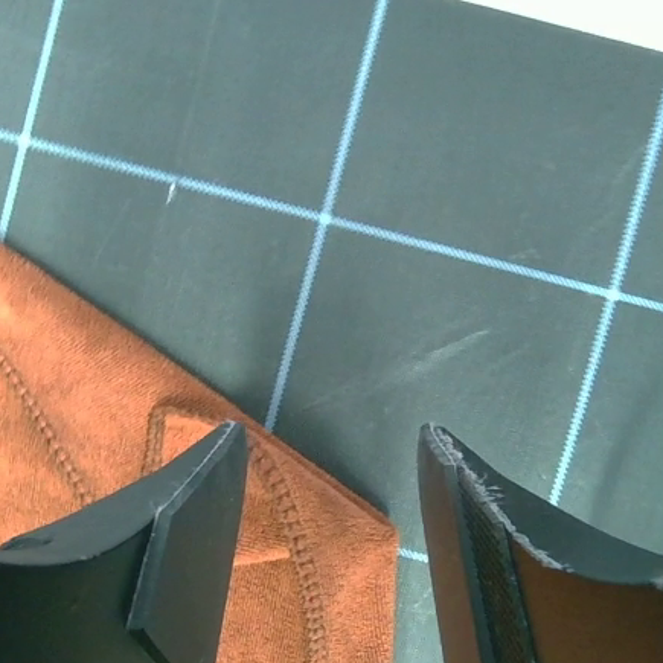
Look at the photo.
Operator: Estimate how much forward motion is left before the fingertips draw even with the brown towel at <8, 404>.
Robot: 4.2 centimeters
Operator: To center the gripper on the brown towel at <8, 404>, go left or right?
Robot: Left
